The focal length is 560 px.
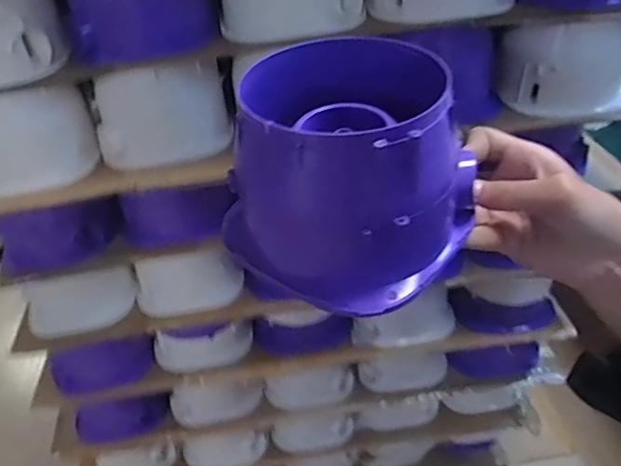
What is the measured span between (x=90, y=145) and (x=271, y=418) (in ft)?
1.627

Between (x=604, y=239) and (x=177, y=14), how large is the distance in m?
0.391

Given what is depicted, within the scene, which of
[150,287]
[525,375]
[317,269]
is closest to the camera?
[317,269]

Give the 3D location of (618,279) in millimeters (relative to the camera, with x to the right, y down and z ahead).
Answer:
(183, 27, 346)

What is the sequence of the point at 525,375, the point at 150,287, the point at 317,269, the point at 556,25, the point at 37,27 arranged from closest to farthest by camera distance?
the point at 317,269
the point at 37,27
the point at 556,25
the point at 150,287
the point at 525,375

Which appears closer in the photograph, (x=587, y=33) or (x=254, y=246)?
(x=254, y=246)

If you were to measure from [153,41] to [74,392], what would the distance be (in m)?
0.495

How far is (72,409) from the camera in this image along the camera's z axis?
79.6 centimetres

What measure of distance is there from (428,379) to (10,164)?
62.0 centimetres

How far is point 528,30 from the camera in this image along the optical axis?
1.765ft

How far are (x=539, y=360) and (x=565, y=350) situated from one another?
0.050m

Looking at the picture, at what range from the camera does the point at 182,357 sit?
29.80 inches

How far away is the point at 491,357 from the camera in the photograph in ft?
2.779

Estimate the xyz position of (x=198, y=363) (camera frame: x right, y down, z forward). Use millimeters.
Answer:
(-150, 174, 757)

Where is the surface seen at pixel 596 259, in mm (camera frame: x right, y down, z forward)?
(168, 15, 341)

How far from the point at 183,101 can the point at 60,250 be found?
23.0 cm

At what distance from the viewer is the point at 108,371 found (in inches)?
29.63

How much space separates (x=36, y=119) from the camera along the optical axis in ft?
1.700

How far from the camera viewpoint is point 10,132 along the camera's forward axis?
0.514m

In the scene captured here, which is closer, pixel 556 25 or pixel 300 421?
pixel 556 25

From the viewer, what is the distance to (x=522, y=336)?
786 mm

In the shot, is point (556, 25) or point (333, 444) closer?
point (556, 25)

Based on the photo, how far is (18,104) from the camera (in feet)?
1.662
